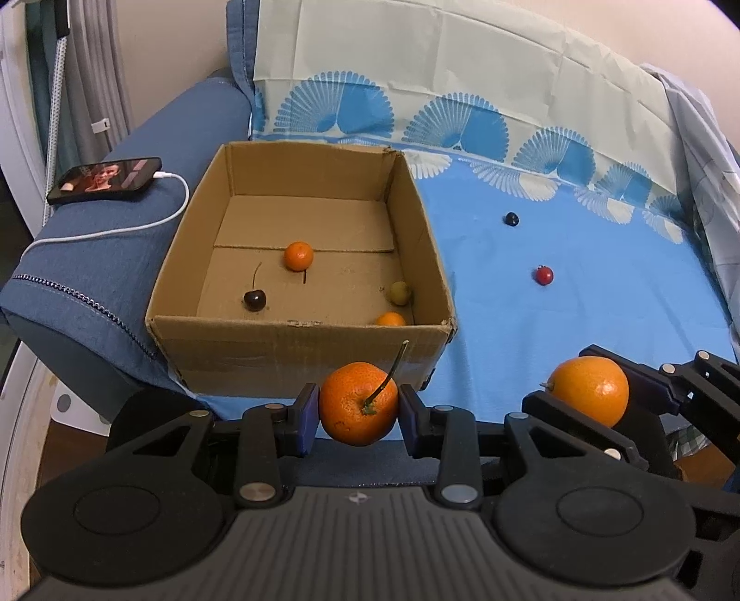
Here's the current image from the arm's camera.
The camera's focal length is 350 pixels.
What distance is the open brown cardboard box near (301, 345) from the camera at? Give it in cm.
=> 29.2cm
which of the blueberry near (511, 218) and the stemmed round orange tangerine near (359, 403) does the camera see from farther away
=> the blueberry
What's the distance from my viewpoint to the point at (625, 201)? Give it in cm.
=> 79.7cm
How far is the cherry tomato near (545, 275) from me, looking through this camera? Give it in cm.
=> 51.6cm
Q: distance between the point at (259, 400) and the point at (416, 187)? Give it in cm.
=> 32.2cm
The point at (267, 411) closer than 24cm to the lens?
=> yes
